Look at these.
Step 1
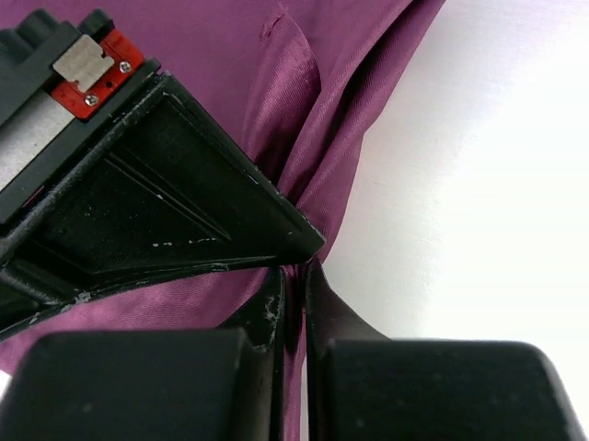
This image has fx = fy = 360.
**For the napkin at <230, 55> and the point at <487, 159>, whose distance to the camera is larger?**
napkin at <230, 55>

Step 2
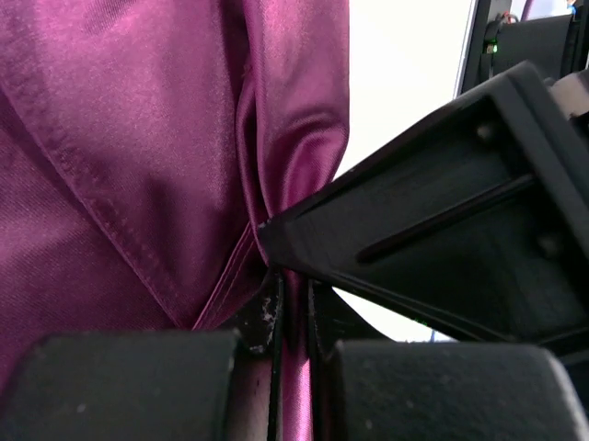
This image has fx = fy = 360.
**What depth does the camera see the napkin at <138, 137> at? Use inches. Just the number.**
3.9

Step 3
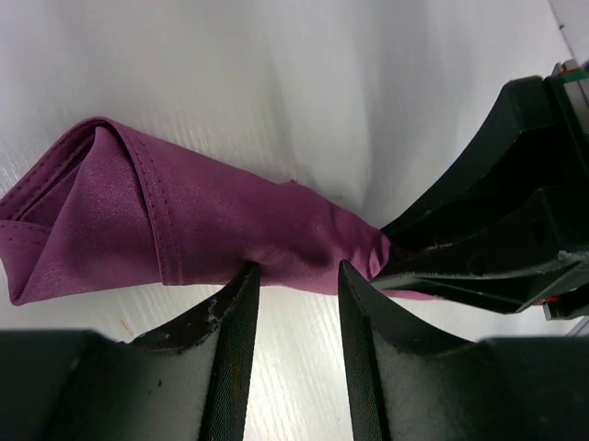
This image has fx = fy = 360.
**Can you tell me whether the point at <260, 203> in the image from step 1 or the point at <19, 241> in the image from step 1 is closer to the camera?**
point at <19, 241> in the image from step 1

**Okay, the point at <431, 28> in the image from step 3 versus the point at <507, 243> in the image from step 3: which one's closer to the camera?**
point at <507, 243> in the image from step 3

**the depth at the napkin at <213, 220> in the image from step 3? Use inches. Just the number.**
5.2

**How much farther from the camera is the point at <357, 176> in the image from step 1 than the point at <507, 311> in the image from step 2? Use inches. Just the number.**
2.4

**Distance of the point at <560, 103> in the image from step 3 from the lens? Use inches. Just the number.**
4.3

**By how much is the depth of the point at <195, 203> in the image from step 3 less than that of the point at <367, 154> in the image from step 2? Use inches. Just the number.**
2.8

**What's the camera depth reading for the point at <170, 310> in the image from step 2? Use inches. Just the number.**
4.5

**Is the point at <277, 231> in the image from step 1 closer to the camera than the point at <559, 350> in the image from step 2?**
nope

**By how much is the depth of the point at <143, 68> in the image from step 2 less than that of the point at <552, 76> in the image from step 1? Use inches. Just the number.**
1.0

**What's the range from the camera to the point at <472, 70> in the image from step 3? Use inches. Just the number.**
9.3

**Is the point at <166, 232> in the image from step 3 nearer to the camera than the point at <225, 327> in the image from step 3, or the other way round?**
point at <225, 327> in the image from step 3

